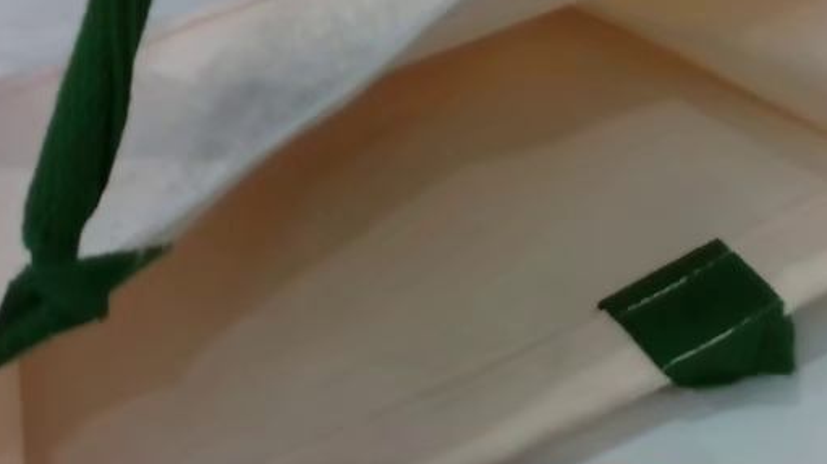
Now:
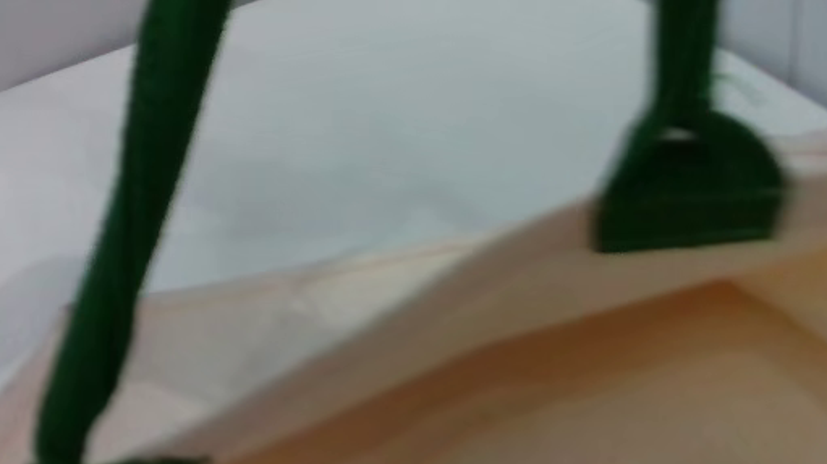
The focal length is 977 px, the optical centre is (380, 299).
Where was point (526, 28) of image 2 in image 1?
out of view
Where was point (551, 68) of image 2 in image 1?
out of view
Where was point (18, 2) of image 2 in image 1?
out of view
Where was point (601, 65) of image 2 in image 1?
out of view
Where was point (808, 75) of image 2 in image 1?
out of view
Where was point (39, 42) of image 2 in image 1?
out of view
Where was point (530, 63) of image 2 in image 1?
out of view
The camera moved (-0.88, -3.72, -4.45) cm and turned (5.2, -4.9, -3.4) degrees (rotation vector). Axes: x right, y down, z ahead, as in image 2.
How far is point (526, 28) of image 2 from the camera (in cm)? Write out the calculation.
Same point in image 1: out of view, so can't triangulate
Estimated depth ≈ 60.3 cm
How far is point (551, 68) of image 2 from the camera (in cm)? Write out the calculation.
Same point in image 1: out of view, so can't triangulate
Estimated depth ≈ 55.8 cm
